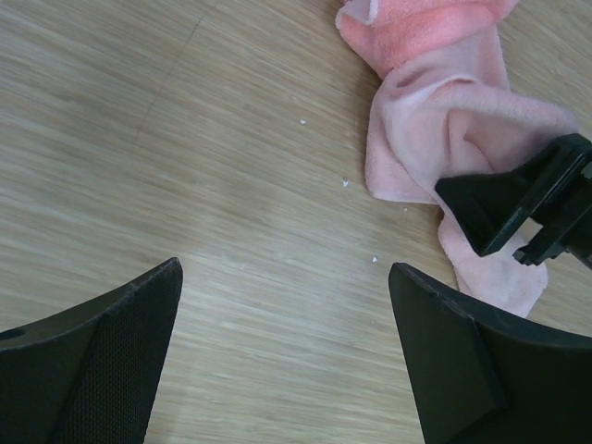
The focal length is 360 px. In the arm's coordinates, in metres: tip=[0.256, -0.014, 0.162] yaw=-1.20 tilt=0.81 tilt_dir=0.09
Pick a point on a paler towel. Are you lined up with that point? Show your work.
Paler towel: at (435, 120)
Going straight down, the gripper lands at: (237, 227)
Gap right in the picture ≈ 0.148 m
Gap up in the picture ≈ 0.084 m
Picture right, in the arm's axes = (cos(yaw), sin(yaw)) = (cos(-1.20), sin(-1.20)) = (0.362, -0.932)
Picture up, in the arm's axes = (-sin(yaw), cos(yaw)) = (0.932, 0.362)
Move = gap right × picture right + gap up × picture up = 0.148 × (0.362, -0.932) + 0.084 × (0.932, 0.362) = (0.132, -0.108) m
Goal = tip + move = (0.256, -0.014) + (0.132, -0.108) = (0.388, -0.122) m
Length of the move = √(0.132² + (-0.108)²) = 0.171 m
Lined up (within 0.02 m)? 0.171 ≥ 0.02, so no
